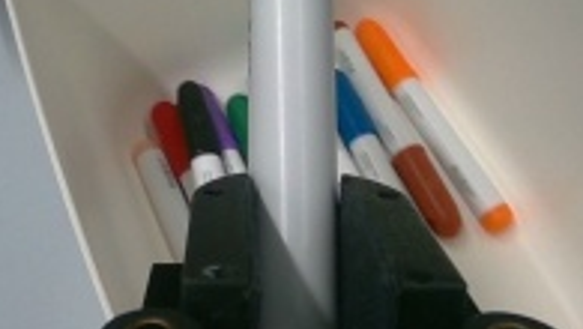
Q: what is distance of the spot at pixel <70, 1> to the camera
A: approx. 10.5 inches
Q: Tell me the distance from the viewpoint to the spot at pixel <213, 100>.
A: approx. 13.2 inches
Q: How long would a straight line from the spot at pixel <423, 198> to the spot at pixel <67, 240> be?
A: approx. 7.0 inches
